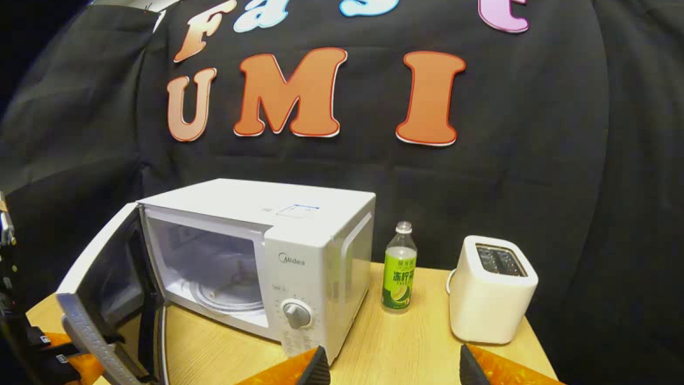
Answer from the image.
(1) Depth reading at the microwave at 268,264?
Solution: about 13.0 inches
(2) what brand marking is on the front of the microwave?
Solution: It's marked Midea.
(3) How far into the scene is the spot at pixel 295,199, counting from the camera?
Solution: about 19.4 inches
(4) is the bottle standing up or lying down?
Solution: The bottle is standing upright.
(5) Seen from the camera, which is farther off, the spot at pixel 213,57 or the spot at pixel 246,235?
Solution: the spot at pixel 213,57
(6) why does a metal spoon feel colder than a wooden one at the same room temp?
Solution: Metal conducts heat away from your hand faster than wood does.
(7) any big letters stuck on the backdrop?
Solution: Yes, several.
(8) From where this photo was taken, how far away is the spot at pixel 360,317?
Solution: about 20.1 inches
